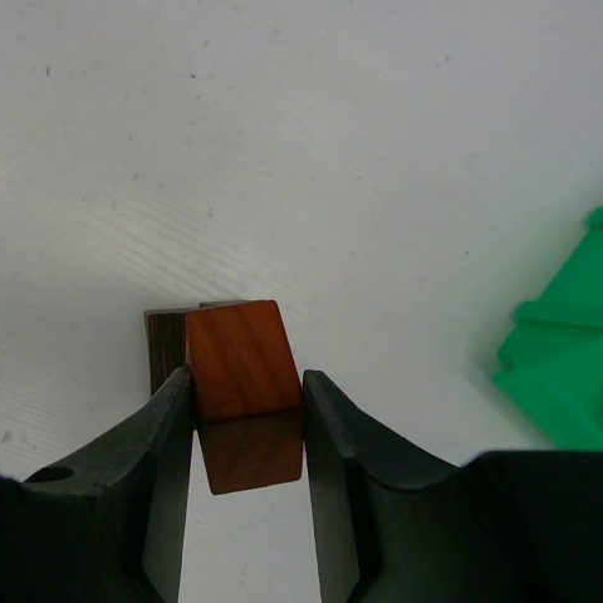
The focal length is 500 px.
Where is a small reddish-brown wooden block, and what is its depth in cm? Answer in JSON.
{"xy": [249, 396], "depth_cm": 13.1}
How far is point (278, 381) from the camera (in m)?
0.135
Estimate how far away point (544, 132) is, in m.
0.331
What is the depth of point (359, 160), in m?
0.294
